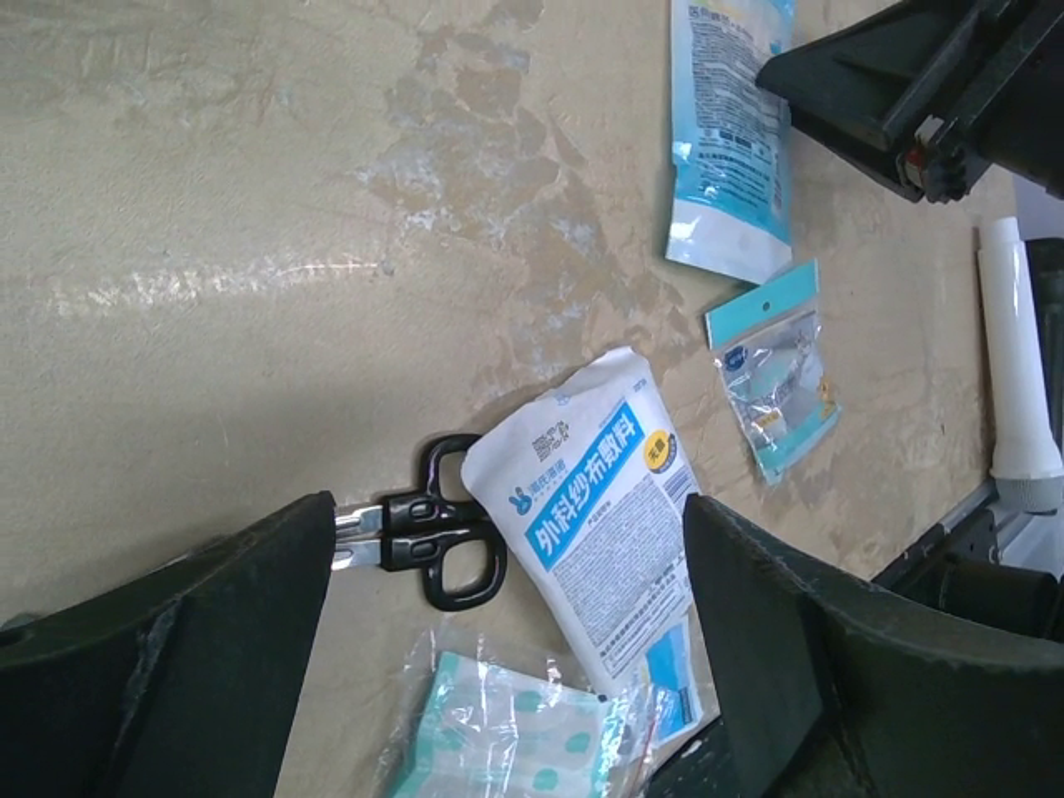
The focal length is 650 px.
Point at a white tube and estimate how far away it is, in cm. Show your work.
Location: (1011, 366)
Edges: (1012, 216), (1029, 512)
Apparent span = √((1029 − 1012)² + (512 − 216)²) = 296 px
Physical span ≈ 23.8 cm
Distance from the camera = focal length × physical span ÷ apparent span = 650 × 23.8 ÷ 296 = 52.3 cm
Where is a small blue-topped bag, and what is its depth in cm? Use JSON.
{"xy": [773, 369], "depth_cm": 33.1}
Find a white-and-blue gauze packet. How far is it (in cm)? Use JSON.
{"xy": [602, 512], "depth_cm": 24.5}
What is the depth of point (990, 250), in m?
0.518
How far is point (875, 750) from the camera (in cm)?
6.7
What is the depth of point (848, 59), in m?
0.289
